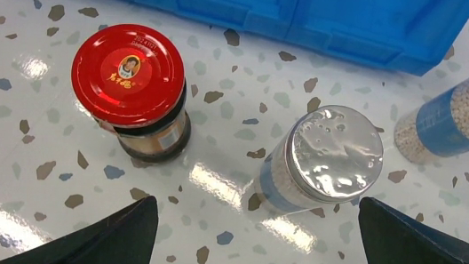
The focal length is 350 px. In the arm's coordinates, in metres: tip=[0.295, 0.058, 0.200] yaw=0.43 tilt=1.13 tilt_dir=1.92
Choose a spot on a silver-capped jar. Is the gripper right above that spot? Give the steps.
Silver-capped jar: at (326, 162)
Going straight down, the gripper lands at: (228, 230)
Offset right in the picture ~ 0.046 m
Offset up in the picture ~ 0.030 m
Picture right, in the arm's axes = (cos(yaw), sin(yaw)) = (cos(0.43), sin(0.43)) = (0.909, 0.417)
Picture up, in the arm's axes = (-sin(yaw), cos(yaw)) = (-0.417, 0.909)
Move = offset right * picture right + offset up * picture up = 0.046 * (0.909, 0.417) + 0.030 * (-0.417, 0.909) = (0.029, 0.046) m
Target = tip + move = (0.295, 0.058) + (0.029, 0.046) = (0.324, 0.104) m
Distance to move = sqrt(0.029**2 + 0.046**2) = 0.054 m
Lined up (within 0.02 m)? 0.054 >= 0.02, so no
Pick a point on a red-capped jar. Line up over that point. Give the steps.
Red-capped jar: at (128, 71)
Going straight down, the gripper lands at: (228, 230)
Offset right in the picture ~ -0.071 m
Offset up in the picture ~ 0.085 m
Picture right, in the arm's axes = (cos(yaw), sin(yaw)) = (cos(0.43), sin(0.43)) = (0.909, 0.417)
Picture up, in the arm's axes = (-sin(yaw), cos(yaw)) = (-0.417, 0.909)
Move = offset right * picture right + offset up * picture up = -0.071 * (0.909, 0.417) + 0.085 * (-0.417, 0.909) = (-0.100, 0.048) m
Target = tip + move = (0.295, 0.058) + (-0.100, 0.048) = (0.195, 0.106) m
Distance to move = sqrt((-0.100)**2 + 0.048**2) = 0.111 m
Already lined up (within 0.02 m)? 0.111 >= 0.02, so no
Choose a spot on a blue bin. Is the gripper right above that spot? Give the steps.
Blue bin: at (381, 6)
Going straight down, the gripper lands at: (228, 230)
Offset right in the picture ~ 0.172 m
Offset up in the picture ~ 0.258 m
Picture right, in the arm's axes = (cos(yaw), sin(yaw)) = (cos(0.43), sin(0.43)) = (0.909, 0.417)
Picture up, in the arm's axes = (-sin(yaw), cos(yaw)) = (-0.417, 0.909)
Move = offset right * picture right + offset up * picture up = 0.172 * (0.909, 0.417) + 0.258 * (-0.417, 0.909) = (0.049, 0.306) m
Target = tip + move = (0.295, 0.058) + (0.049, 0.306) = (0.344, 0.364) m
Distance to move = sqrt(0.049**2 + 0.306**2) = 0.310 m
Lined up (within 0.02 m)? 0.310 >= 0.02, so no
